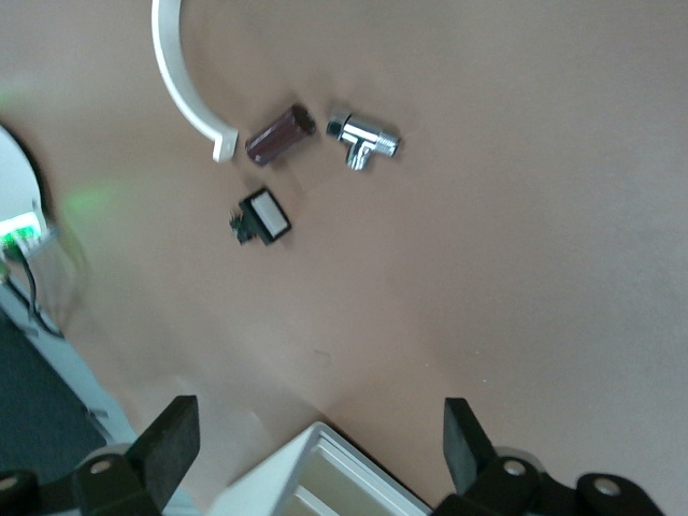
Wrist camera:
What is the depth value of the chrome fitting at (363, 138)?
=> 332 mm
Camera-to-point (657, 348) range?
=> 340 mm
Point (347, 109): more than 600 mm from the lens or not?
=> No
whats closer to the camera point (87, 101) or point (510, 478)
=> Point (510, 478)
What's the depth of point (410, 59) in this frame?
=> 310 mm
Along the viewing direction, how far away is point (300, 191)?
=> 399 mm
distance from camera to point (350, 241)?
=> 404 mm
